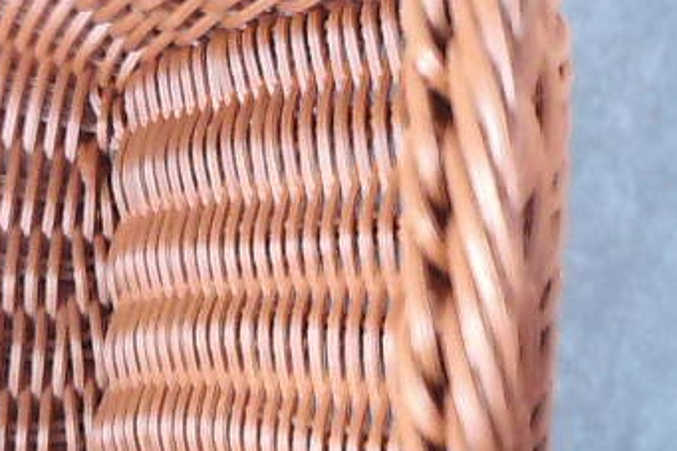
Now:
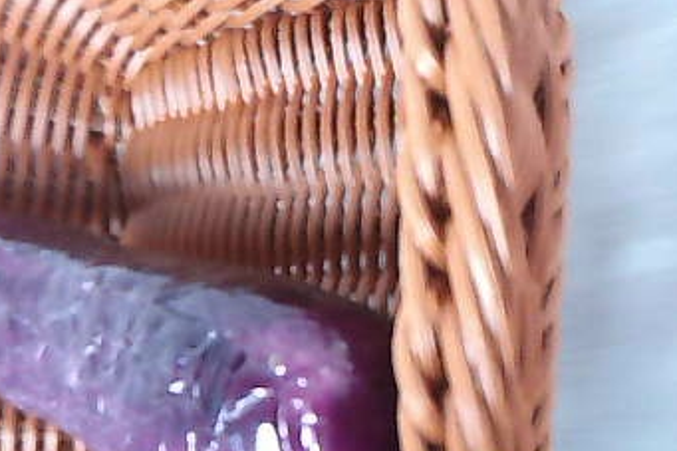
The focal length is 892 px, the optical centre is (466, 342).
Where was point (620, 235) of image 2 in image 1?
[671, 192]
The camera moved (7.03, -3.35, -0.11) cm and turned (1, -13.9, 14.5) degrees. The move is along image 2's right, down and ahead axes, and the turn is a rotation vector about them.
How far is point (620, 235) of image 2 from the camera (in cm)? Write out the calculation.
In image 1: (671, 192)
Lens distortion: small
With the camera's turn undone = (671, 192) rotated by (-1, 13.9, -14.5) degrees = (866, 117)
Shift in x = 866 − 620 = 246 px
Pixels from centre = 866 − 466 = 400 px
Depth = (focal length × move right − pixels from centre × move ahead) ÷ shift = (892 × 7.03 − 400 × (-0.11)) ÷ 246 = (6270.76 − (-44)) ÷ 246 = 6314.76 ÷ 246 = 25.7 cm
